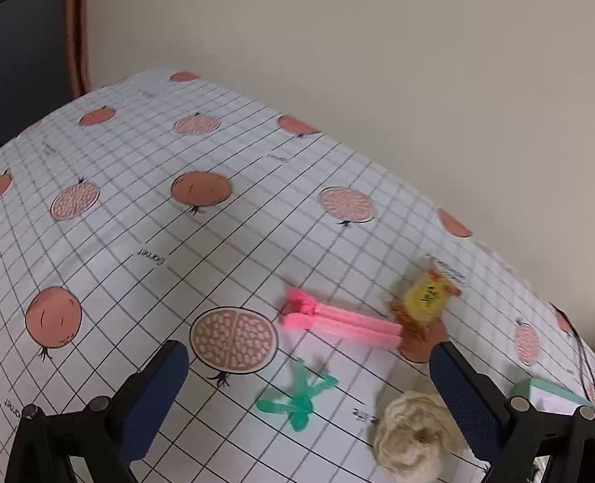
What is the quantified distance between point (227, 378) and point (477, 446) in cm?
18.8

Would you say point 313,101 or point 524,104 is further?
point 313,101

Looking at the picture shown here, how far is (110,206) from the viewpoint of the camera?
272 mm

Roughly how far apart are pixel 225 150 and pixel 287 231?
0.156 meters

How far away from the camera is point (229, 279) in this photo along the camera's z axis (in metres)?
0.255

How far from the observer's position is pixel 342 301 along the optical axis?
0.267m

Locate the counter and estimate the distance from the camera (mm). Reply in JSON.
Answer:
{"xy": [132, 231], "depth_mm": 261}

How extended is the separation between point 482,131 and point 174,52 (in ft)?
2.252

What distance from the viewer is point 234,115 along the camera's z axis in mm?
426

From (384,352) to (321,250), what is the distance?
0.403ft

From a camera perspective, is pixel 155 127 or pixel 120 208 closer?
pixel 120 208

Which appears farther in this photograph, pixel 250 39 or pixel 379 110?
pixel 250 39

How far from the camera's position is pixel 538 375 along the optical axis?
256 millimetres

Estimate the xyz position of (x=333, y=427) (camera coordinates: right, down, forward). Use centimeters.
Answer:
(2.8, 14.9, 19.3)

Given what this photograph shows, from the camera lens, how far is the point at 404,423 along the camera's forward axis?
18.4 cm

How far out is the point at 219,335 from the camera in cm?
22.2

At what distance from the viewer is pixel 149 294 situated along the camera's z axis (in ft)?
0.746

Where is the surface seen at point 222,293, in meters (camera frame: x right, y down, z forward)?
(-0.067, 0.045, 0.246)
